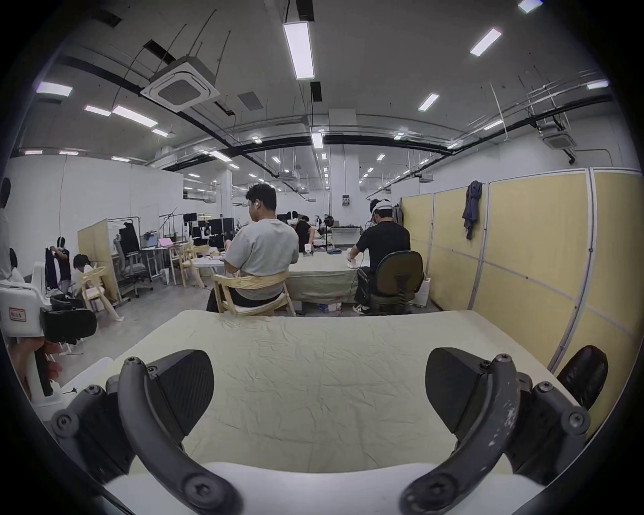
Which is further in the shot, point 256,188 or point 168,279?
point 168,279

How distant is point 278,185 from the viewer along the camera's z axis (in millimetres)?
7815

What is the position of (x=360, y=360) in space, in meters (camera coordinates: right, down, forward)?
(0.153, 0.416, 0.692)

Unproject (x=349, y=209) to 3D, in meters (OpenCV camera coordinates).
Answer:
(0.937, -1.687, 6.354)

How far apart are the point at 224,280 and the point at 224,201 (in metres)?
7.690

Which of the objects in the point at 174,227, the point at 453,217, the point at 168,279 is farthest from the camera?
the point at 174,227

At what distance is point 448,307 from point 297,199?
7166 mm

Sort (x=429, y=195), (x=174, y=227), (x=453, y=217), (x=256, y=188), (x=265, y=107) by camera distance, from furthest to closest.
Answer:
(x=265, y=107) > (x=174, y=227) > (x=429, y=195) > (x=453, y=217) > (x=256, y=188)

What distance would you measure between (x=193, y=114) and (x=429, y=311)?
27.618 ft

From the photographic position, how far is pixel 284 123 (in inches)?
204.79

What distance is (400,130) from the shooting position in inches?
230.08

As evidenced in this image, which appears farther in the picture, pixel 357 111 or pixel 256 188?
pixel 357 111

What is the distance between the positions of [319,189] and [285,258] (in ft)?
21.956

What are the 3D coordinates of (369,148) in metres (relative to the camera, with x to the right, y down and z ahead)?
(1.785, -4.182, 6.367)

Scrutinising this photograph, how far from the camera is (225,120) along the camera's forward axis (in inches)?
213.68

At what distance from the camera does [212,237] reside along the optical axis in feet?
18.590

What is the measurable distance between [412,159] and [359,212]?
151.15 inches

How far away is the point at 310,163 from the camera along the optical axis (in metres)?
7.207

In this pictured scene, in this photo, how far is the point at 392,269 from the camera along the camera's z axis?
4.481 feet

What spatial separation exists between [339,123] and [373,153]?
1.885m

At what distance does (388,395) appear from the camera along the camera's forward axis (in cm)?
49.9

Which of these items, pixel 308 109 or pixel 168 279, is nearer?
pixel 168 279

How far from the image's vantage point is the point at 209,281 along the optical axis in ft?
10.429
